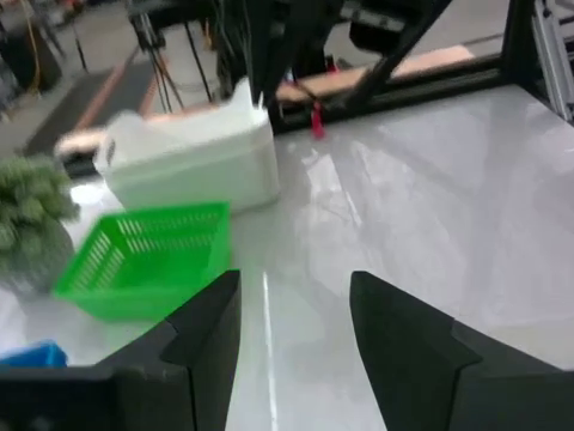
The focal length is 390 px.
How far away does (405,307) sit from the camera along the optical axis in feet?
0.27

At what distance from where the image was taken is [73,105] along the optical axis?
2.99 meters

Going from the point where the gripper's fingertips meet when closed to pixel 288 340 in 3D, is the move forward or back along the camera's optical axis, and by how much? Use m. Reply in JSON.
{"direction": "forward", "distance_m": 0.210}

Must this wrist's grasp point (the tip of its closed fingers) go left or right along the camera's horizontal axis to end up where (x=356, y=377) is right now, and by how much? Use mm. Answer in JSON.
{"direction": "right", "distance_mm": 48}

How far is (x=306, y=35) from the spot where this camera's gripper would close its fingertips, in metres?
0.18

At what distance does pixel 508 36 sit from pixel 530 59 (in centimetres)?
4.1

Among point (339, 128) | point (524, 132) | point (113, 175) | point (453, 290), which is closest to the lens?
point (453, 290)

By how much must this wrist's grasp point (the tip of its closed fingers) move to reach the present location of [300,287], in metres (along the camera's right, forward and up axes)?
(0.009, 0.249, -0.047)

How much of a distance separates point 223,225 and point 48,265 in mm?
206

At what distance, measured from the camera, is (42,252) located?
0.39 m

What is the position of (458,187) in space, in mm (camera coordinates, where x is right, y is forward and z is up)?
(180, 420, 30)

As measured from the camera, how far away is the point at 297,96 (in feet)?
2.00

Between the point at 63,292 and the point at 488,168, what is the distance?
0.45 m

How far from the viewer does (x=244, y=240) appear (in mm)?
422

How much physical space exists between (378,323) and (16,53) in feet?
13.81

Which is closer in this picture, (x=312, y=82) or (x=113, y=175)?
(x=113, y=175)

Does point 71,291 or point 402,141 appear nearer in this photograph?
point 71,291

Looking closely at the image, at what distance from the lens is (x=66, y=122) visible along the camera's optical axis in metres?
2.76

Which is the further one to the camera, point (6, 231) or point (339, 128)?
point (339, 128)

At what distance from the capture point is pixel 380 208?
0.42m

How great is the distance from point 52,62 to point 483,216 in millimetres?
4163

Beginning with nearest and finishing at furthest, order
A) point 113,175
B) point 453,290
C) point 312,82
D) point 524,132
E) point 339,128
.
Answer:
point 453,290 → point 113,175 → point 524,132 → point 339,128 → point 312,82

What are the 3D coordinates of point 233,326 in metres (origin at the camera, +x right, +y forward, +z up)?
(-0.012, 0.087, -0.025)

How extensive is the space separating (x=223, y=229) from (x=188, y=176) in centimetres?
8.4

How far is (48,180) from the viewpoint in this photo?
1.299ft

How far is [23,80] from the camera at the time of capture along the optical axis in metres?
3.35

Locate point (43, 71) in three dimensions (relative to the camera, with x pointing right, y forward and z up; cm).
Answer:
(-221.7, 336.9, 131.3)
